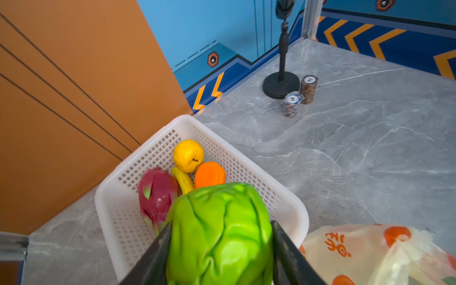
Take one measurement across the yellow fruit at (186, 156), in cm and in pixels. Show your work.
Real size ≈ 7.2 cm
Endpoints: (177, 166), (199, 144)
Size in the image = √((199 - 177)² + (166 - 144)²) = 31 px
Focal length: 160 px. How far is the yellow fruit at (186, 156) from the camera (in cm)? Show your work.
Distance = focal length × real size / size in the image = 160 × 7.2 / 31 = 37.2 cm
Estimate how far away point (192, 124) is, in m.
0.387
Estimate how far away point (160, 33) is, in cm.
39.2
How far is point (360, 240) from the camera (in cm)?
18.0
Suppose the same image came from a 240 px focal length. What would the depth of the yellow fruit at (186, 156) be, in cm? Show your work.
Distance = focal length × real size / size in the image = 240 × 7.2 / 31 = 55.7 cm
